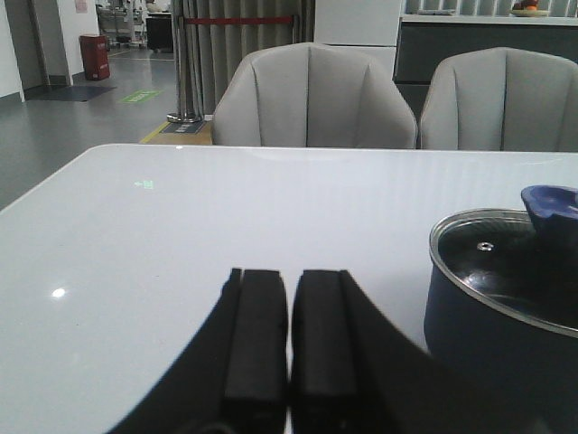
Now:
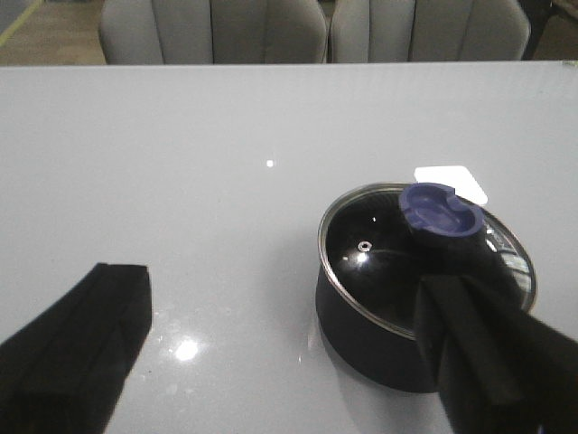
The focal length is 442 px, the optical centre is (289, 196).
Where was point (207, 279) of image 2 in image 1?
hidden
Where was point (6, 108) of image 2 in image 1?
[130, 168]
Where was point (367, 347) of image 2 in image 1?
[492, 360]
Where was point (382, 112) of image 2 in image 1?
[480, 185]
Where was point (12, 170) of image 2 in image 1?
[129, 210]
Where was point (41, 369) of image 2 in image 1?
on the gripper
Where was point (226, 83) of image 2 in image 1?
[321, 159]
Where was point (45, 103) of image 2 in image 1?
[162, 167]
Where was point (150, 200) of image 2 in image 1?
[248, 238]
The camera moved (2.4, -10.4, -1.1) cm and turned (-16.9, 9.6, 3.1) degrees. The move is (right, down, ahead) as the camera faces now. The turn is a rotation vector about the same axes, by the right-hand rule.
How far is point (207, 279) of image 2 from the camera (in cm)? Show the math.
Same point in image 1: hidden, so can't triangulate
Depth ~ 43.6 cm
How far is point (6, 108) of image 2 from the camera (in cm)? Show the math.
Same point in image 1: (130, 168)
Lens distortion: small
Without the rotation = (130, 168) rotated by (16.9, -9.6, -3.1) degrees = (20, 34)
Parallax in y = 34 - 108 = -74 px
Pixels from centre = 34 - 196 = -162 px
Depth = (focal length * move down - pixels from centre * move ahead) / parallax = (442 * (-10.4) - (-162) * (-1.1)) / (-74) = (-4596.8 - 178.2) / (-74) = -4775 / (-74) = 64.5 cm
